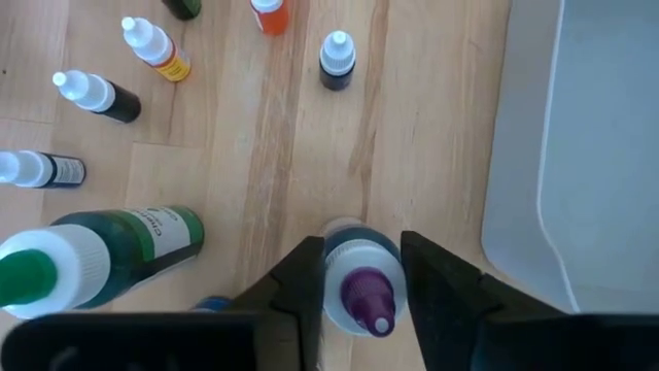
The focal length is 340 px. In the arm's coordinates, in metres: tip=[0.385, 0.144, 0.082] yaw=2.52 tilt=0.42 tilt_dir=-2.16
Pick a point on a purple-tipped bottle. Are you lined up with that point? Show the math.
Purple-tipped bottle: pixel (362, 294)
Where the gripper would land: (363, 244)
Offset right in the picture ≈ -0.002 m
Offset up in the picture ≈ -0.011 m
Picture right, in the arm's axes = (cos(yaw), sin(yaw)) = (cos(2.52), sin(2.52)) = (-0.813, 0.582)
Picture up, in the arm's axes = (-sin(yaw), cos(yaw)) = (-0.582, -0.813)
Move = offset right × picture right + offset up × picture up = -0.002 × (-0.813, 0.582) + (-0.011) × (-0.582, -0.813) = (0.008, 0.008) m
Goal = tip + move = (0.385, 0.144) + (0.008, 0.008) = (0.393, 0.152) m
Distance to move = √(0.008² + 0.008²) = 0.011 m
Lined up (within 0.02 m)? 0.011 < 0.02, so yes
